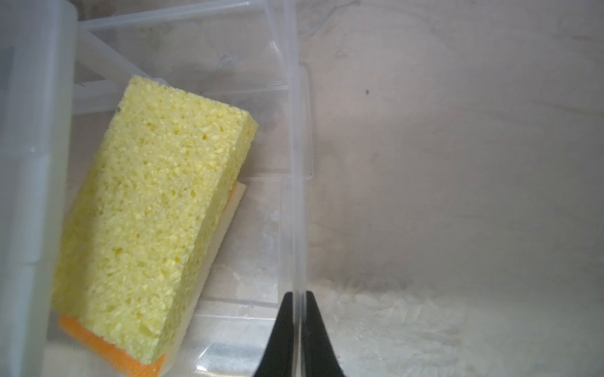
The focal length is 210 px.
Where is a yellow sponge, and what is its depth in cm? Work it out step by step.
Position in the image: (143, 217)
Opposite edges: (78, 191), (209, 243)
Size in pixels = sqrt((209 - 78)^2 + (243 - 191)^2) = 141 px
Actual size: about 7.5 cm
Depth = focal length * actual size / size in pixels = 210 * 7.5 / 141 = 11.2 cm
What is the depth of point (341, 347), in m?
0.130
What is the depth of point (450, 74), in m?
0.140
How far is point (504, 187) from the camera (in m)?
0.127
